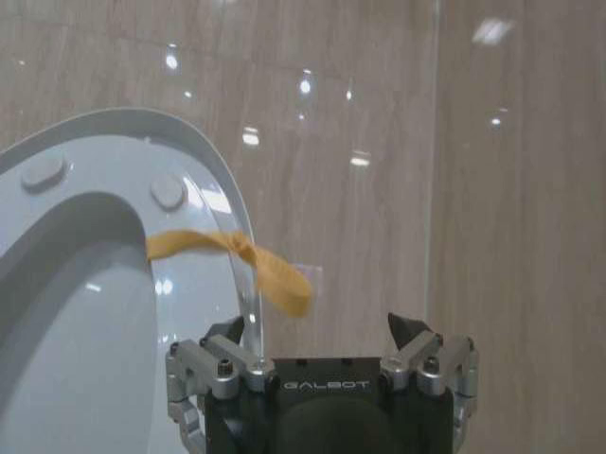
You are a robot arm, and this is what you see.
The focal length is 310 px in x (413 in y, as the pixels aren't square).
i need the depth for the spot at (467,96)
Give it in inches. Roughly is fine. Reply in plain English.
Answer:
The spot at (467,96) sits 22 inches from the camera.
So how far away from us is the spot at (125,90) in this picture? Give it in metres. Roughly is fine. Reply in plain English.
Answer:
From where the picture was taken, the spot at (125,90) is about 0.63 metres away.
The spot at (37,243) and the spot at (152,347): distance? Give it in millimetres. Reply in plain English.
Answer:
The actual distance between the spot at (37,243) and the spot at (152,347) is close to 135 millimetres.
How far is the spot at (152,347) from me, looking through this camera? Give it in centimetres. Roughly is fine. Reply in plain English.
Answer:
Relative to the camera, the spot at (152,347) sits at a depth of 31 centimetres.
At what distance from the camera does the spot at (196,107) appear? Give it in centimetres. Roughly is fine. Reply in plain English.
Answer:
The depth of the spot at (196,107) is 63 centimetres.
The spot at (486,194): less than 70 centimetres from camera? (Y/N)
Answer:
Y.
